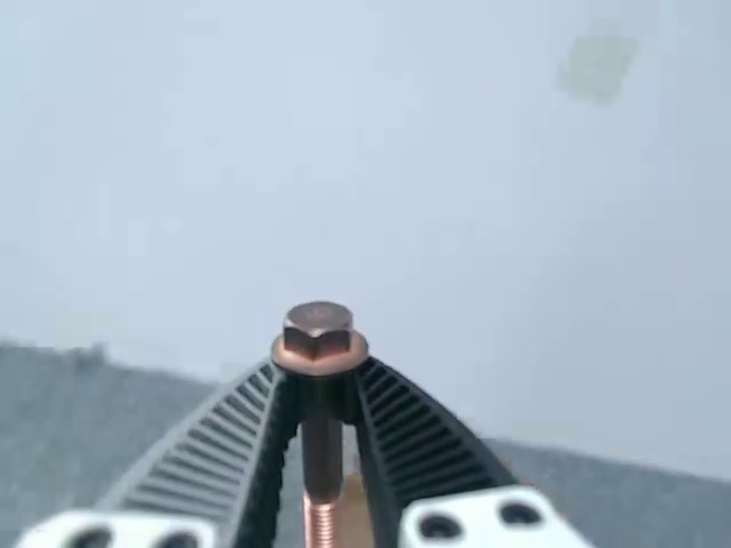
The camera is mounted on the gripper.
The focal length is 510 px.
- How far does the camera sit from the spot at (374, 445)?
- By my estimate, the spot at (374, 445) is 9.2 centimeters from the camera.
- As seen in the photo, which lies farther from the camera: the spot at (93, 417) or the spot at (158, 475)?
- Comparing how far the spot at (93, 417) and the spot at (158, 475) are from the camera, the farther is the spot at (93, 417).
- Of the spot at (1, 190) and the spot at (223, 430), is the latter farther from the camera? (yes/no)
- no
- Quick one: depth of the spot at (454, 467)?
- The range from the camera to the spot at (454, 467) is 8.6 centimeters.
